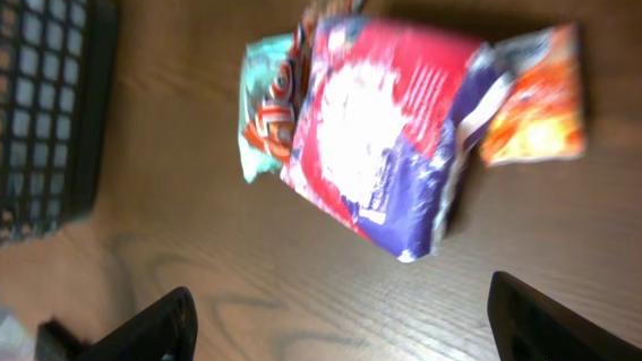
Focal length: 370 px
Operator: distance from camera to pixel <49, 187>, in centimetres? Just the number.
Robot: 47.2
Operator: Camera distance of pixel <259, 341>, in centimetres? Just the number.
Robot: 35.7
Operator: Is pixel <445, 92> nearer to the camera than pixel <270, 250>, or the other way round?
Robot: pixel <445, 92>
Operator: What distance separates pixel <110, 33> from pixel <193, 309>, in centimetres? Just the number.
Robot: 52.8
Operator: I need to know which is nearer the camera, pixel <454, 52> or pixel <193, 309>.
Robot: pixel <193, 309>
Operator: Give the depth of pixel <110, 33> relative to the camera. (Unit: centimetres) Just the number.
Robot: 49.5
Operator: what is distance between pixel <49, 187> and pixel <454, 52>
(Unit: centimetres) Just the number.
Robot: 50.8
